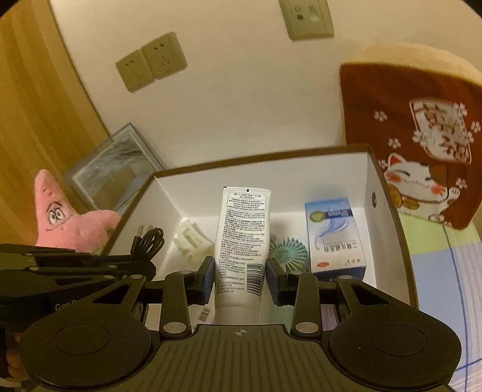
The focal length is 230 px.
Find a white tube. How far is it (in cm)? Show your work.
Location: (241, 247)
Opposite edges: (214, 255), (267, 257)
Span in the image = sqrt((267 - 214)**2 + (257 - 255)**2) = 53 px
Physical span ~ 3.4 cm
Depth = focal length * physical span / span in the image = 230 * 3.4 / 53 = 14.8 cm
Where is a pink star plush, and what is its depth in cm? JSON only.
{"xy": [61, 228], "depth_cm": 31.1}
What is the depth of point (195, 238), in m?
0.381
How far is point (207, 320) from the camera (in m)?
0.235
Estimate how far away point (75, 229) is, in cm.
32.7
